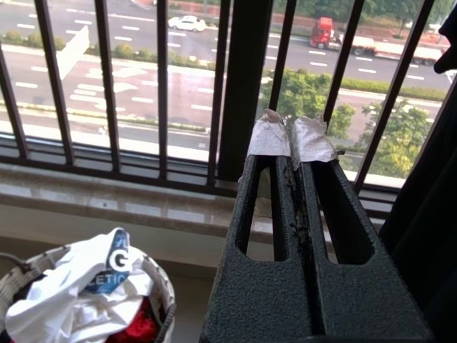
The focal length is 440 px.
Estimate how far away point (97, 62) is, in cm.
103.1
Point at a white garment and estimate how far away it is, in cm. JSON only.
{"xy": [61, 322], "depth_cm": 75.4}
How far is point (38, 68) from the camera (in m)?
1.05
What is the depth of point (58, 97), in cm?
110.0
